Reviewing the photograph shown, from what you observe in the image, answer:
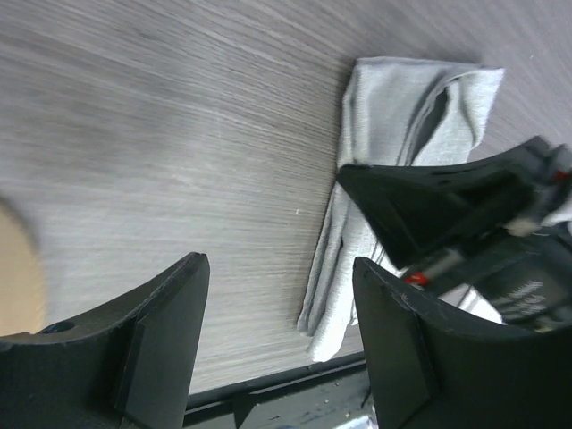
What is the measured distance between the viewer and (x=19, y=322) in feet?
0.511

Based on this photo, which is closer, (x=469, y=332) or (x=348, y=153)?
(x=469, y=332)

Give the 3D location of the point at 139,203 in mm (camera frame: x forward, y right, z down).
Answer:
(187, -79, -7)

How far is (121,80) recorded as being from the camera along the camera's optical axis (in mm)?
156

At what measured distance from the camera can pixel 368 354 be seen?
0.390ft

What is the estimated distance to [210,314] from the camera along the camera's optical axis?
0.846 feet

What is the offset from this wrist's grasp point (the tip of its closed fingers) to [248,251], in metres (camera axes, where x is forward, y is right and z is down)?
(0.100, -0.024, 0.007)

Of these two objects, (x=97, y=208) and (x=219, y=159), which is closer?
(x=97, y=208)

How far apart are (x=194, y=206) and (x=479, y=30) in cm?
26.3

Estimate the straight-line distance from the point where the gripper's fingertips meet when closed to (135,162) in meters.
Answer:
0.090

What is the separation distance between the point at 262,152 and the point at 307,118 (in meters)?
0.037

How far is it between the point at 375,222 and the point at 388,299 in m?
0.151

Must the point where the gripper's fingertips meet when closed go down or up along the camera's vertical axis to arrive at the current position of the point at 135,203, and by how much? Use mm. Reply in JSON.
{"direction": "up", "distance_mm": 25}

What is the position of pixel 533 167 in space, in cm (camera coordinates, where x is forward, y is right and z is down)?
(16.6, 11.8, -2.3)

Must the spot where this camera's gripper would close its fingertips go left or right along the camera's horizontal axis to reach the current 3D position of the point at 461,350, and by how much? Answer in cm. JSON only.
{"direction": "right", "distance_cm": 3.2}

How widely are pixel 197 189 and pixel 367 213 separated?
0.117 meters

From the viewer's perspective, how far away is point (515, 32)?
0.307 meters

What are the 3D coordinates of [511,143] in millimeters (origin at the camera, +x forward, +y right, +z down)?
(405, 262, -85)

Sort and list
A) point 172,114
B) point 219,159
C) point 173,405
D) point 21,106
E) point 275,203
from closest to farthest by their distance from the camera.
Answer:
point 173,405
point 21,106
point 172,114
point 219,159
point 275,203

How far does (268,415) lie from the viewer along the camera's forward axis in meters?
0.380

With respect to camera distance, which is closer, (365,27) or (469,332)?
(469,332)

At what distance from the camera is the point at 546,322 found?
17.8cm

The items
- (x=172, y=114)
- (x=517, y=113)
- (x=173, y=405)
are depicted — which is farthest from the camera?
(x=517, y=113)

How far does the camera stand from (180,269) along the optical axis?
0.389ft

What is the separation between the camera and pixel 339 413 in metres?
0.486

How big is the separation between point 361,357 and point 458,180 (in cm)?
34.1

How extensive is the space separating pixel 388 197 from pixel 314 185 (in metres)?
0.054
